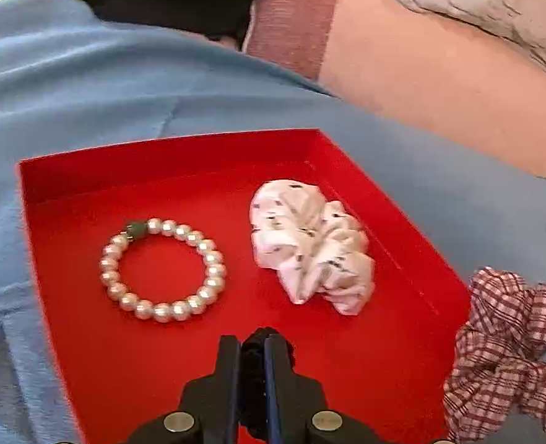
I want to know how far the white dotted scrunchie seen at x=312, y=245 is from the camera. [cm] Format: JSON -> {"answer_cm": 20.0}
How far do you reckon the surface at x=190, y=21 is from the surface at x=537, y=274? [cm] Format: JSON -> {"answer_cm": 54.6}
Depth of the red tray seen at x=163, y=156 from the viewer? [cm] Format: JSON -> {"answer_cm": 24.7}
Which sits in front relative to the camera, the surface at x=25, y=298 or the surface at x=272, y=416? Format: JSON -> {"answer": "surface at x=272, y=416"}
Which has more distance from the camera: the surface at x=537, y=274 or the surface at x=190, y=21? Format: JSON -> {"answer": "surface at x=190, y=21"}
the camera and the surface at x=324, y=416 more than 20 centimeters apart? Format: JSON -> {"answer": false}
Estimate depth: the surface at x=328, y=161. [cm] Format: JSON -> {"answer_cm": 31.3}
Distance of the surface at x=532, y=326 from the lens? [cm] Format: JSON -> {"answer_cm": 13.3}
